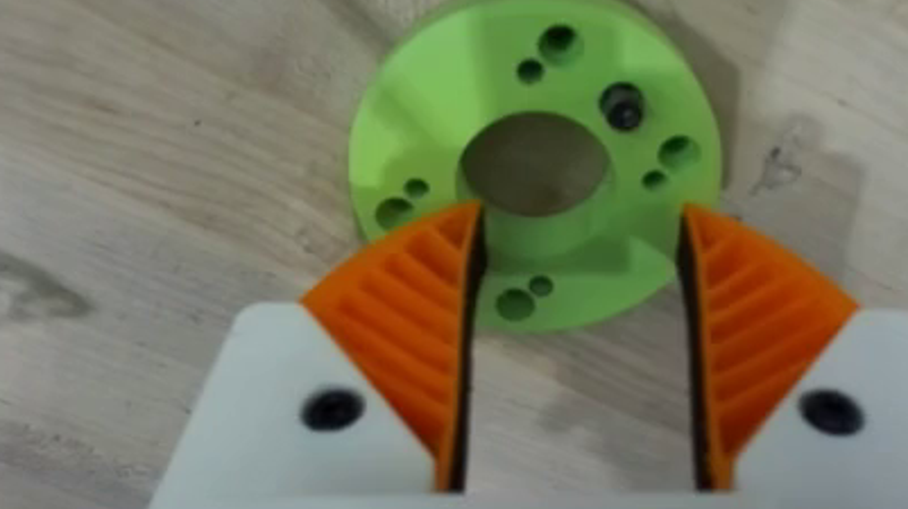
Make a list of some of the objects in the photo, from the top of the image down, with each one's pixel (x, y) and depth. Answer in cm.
black screw: [621, 105]; 18.1 cm
black screw: [327, 410]; 9.7 cm
black screw: [829, 412]; 9.7 cm

